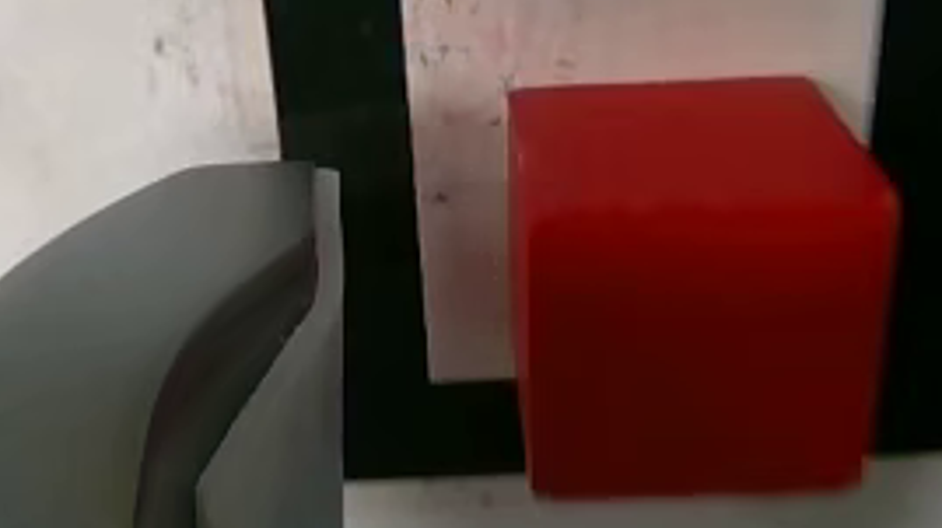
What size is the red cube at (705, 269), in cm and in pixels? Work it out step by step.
True size ≈ 5.4 cm
Endpoints: (700, 80), (712, 489)
Size in the image = sqrt((712 - 700)^2 + (489 - 80)^2) = 409 px
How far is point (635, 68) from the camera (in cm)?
18.4
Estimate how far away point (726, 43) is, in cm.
18.2
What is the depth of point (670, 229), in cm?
15.1
